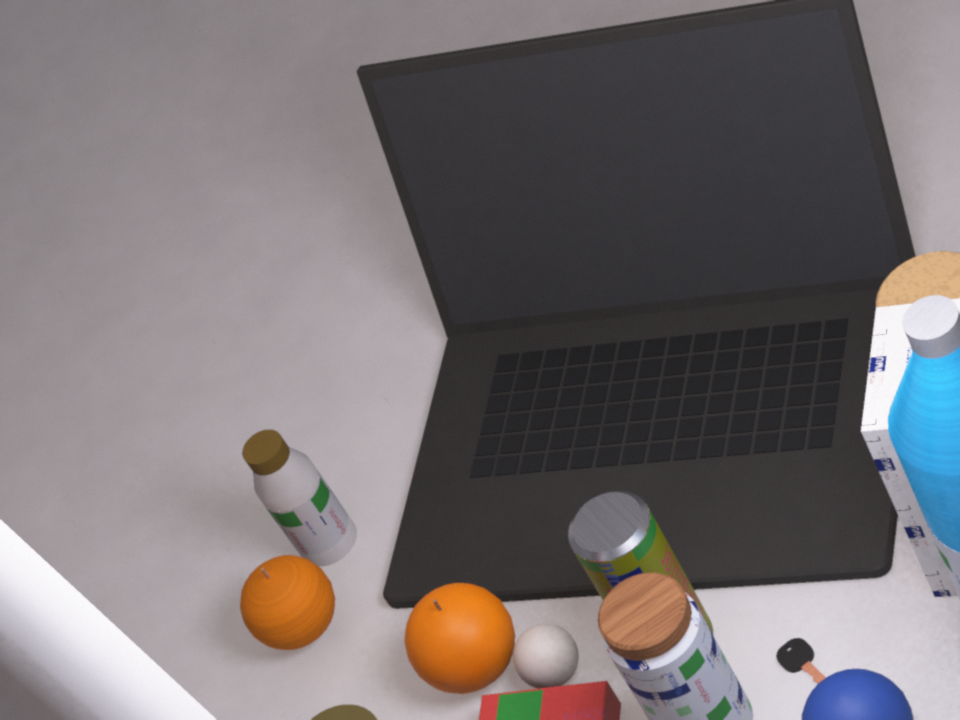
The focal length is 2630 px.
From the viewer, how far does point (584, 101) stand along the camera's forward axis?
180.8 cm

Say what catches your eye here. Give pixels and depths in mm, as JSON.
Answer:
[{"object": "bottle", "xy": [299, 499], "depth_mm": 1811}, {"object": "ball", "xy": [545, 656], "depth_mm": 1685}]

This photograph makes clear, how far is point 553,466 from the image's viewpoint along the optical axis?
1.823 meters

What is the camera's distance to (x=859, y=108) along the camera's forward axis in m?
1.747

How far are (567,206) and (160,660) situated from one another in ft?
1.416

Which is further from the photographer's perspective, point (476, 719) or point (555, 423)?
point (555, 423)

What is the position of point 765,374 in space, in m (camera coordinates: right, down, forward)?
(0.196, 0.010, 1.803)

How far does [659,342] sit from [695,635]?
35.3 centimetres

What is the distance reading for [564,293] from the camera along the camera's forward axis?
1.896 metres

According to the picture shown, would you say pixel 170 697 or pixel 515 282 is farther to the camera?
pixel 515 282

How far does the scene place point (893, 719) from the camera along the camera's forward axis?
1.540 metres

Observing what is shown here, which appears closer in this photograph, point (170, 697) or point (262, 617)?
point (170, 697)

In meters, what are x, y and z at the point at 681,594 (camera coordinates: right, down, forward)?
(0.119, 0.138, 1.552)

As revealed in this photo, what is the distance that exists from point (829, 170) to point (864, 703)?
407mm

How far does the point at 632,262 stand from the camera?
1865mm

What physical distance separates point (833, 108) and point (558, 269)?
24.6 centimetres

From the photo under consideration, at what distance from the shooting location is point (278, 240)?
211.1 cm

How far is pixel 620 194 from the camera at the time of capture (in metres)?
1.838
